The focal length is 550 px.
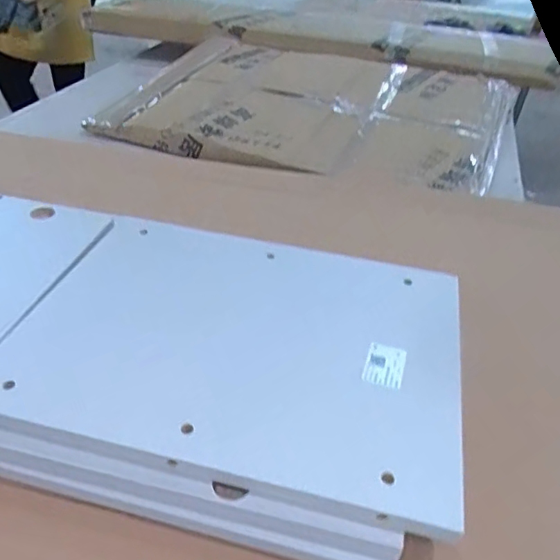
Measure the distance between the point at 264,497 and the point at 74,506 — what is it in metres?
0.176

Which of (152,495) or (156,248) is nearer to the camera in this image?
(152,495)

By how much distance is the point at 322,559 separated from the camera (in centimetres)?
46.1

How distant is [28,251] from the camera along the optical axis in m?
0.969

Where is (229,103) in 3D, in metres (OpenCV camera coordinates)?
(-0.117, -0.410, 1.282)

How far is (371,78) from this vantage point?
1.352 meters

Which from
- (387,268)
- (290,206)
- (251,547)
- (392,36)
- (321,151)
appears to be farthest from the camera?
(392,36)

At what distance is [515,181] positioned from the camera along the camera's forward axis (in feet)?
3.829

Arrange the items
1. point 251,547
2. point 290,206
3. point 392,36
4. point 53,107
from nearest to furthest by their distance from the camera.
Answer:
1. point 251,547
2. point 290,206
3. point 53,107
4. point 392,36

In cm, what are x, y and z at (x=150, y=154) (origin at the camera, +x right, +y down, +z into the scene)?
(-27.1, -26.1, 115.0)

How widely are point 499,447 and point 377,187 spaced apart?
521mm

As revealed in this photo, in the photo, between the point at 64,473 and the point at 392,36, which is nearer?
the point at 64,473

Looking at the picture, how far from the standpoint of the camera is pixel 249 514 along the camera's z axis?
0.473 m

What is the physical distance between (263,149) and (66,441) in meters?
0.817

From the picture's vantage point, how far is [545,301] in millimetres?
742

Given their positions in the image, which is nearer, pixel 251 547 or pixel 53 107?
pixel 251 547

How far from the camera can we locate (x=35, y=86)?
2.356 m

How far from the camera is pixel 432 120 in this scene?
1.256 metres

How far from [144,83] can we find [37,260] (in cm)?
72.1

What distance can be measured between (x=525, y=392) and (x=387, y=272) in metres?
0.220

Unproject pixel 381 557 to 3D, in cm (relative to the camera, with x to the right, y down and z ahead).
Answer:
(8.3, 22.7, 45.2)

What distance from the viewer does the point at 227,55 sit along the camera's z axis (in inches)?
59.91

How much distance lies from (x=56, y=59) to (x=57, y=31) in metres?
0.114
